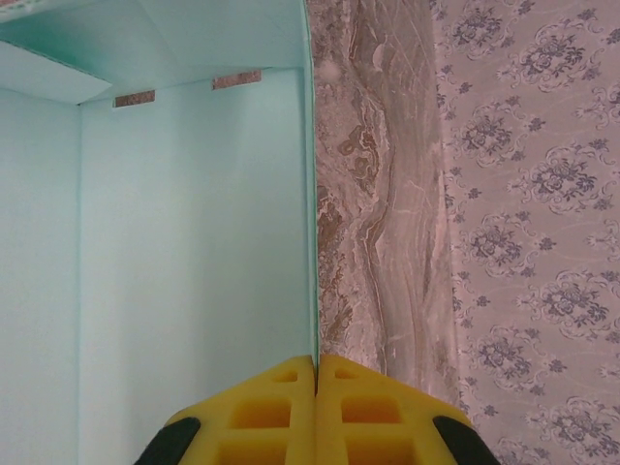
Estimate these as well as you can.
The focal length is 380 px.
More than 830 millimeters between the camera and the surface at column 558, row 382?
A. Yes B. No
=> B. No
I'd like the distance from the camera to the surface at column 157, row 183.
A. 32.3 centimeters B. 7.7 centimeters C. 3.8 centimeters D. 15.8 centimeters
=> D. 15.8 centimeters
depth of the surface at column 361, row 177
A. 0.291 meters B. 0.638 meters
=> A. 0.291 meters
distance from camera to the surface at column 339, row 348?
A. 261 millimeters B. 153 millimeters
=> A. 261 millimeters
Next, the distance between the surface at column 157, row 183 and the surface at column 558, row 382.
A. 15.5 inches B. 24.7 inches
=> A. 15.5 inches
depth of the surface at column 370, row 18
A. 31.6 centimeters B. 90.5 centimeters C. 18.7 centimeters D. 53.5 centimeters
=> A. 31.6 centimeters
